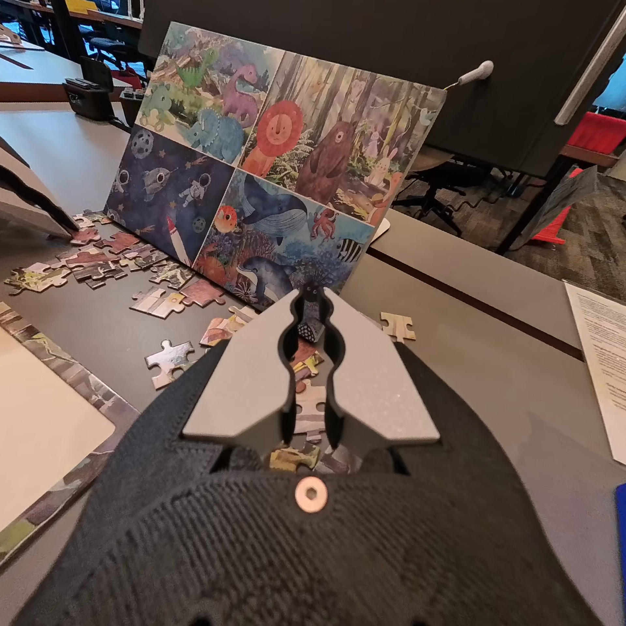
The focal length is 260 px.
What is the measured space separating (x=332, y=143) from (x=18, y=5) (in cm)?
466.3

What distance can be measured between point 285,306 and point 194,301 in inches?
6.68

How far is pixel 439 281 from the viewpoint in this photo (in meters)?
0.34

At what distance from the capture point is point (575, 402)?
0.24 m

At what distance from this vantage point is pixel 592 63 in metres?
0.18

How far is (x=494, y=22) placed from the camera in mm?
196

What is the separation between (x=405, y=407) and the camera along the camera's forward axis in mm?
71

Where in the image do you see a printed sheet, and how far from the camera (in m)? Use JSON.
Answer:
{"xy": [599, 355], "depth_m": 0.290}

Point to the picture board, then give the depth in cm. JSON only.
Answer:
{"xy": [271, 169], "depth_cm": 24.7}

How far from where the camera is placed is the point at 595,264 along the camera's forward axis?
2.18 m

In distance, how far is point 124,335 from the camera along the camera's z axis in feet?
0.70

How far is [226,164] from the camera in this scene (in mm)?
262

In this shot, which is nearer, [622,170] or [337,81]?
[337,81]

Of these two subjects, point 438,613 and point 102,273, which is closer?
point 438,613

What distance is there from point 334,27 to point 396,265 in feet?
0.81

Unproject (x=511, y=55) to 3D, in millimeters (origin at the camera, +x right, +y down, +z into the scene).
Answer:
(149, -193, 197)

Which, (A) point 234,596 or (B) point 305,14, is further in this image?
(B) point 305,14

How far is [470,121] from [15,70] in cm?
102.1

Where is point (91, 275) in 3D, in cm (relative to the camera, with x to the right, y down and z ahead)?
(-20.9, -3.5, 24.7)
